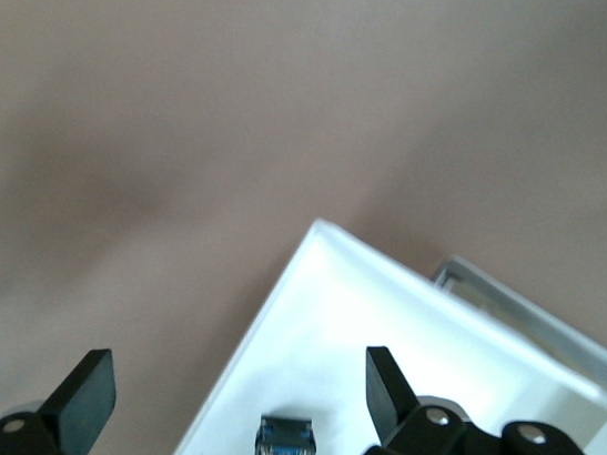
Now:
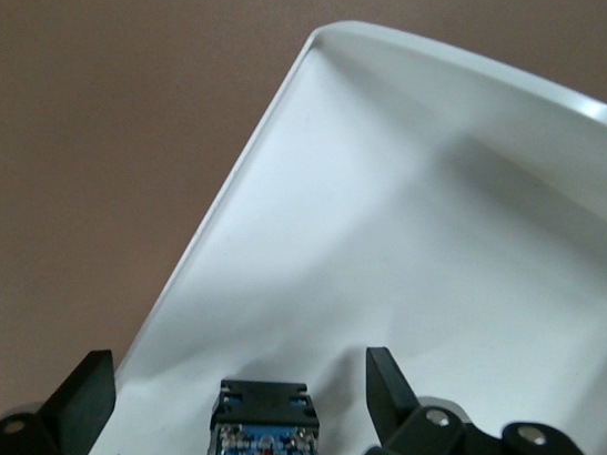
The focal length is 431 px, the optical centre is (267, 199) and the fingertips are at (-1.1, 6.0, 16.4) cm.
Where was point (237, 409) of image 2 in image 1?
[269, 436]
